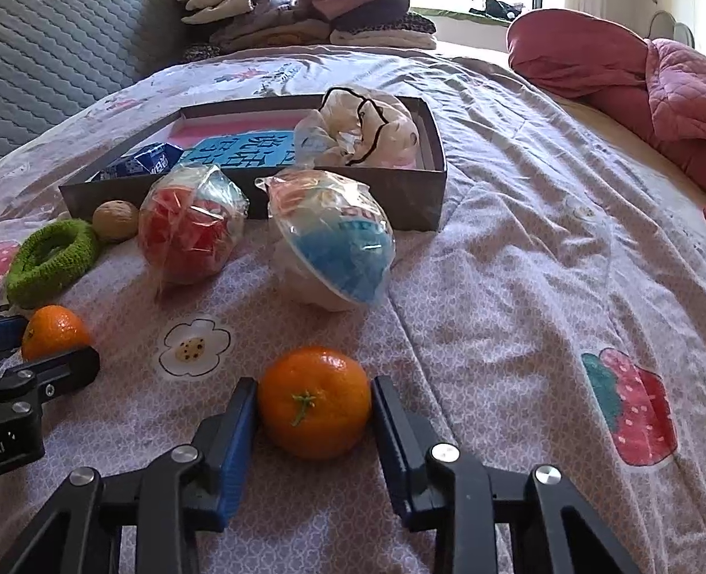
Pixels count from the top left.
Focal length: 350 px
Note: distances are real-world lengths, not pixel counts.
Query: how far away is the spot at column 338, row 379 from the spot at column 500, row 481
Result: roughly 5.6 cm
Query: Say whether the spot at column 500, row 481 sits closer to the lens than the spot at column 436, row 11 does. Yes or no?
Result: yes
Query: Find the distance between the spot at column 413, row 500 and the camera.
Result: roughly 6.7 cm
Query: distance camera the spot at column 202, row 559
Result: roughly 7.6 cm
